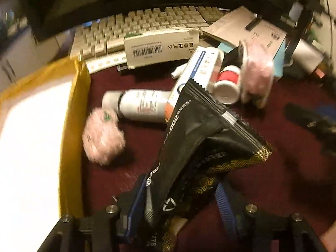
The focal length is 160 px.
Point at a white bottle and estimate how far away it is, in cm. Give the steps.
Position in the image: (140, 104)
Endpoints: (134, 120), (136, 88)
Apparent size = √((136 − 134)² + (120 − 88)²) = 32 px
Physical size ≈ 3.4 cm
Distance = focal length × physical size / apparent size = 160 × 3.4 / 32 = 17.0 cm
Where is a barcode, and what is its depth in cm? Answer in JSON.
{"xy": [146, 51], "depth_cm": 18.4}
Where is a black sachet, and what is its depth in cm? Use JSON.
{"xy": [203, 147], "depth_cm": 8.6}
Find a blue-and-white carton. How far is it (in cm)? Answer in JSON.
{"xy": [197, 69], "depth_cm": 17.7}
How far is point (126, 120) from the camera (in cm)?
18.1
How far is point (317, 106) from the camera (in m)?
0.219
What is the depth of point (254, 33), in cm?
26.0
